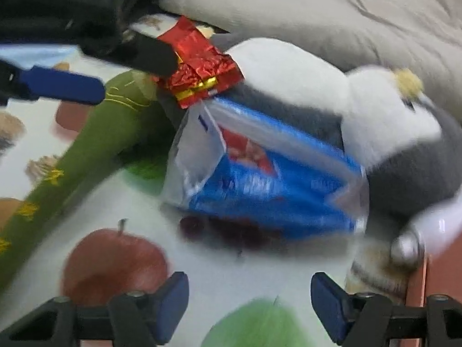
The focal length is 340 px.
Q: Ignore everything else; how wide is the blue plastic bag (centimetres)? Return JSON.
A: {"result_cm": 7.8}
Q: how far away is the blue plastic bag at (238,162) from the red packet at (204,72)
Report lengths in centimetres. Return JSON.
A: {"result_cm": 7.3}
Q: Along the viewing direction, how far away is the red packet at (204,72) (centimetres)? Return JSON.
A: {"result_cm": 23.5}
Q: What's your best estimate of how long the blue plastic bag is (centimetres)? Return JSON.
A: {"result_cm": 16.4}
Q: What distance separates the blue plastic bag from the camera (centimetres)? Return JSON.
A: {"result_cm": 23.5}
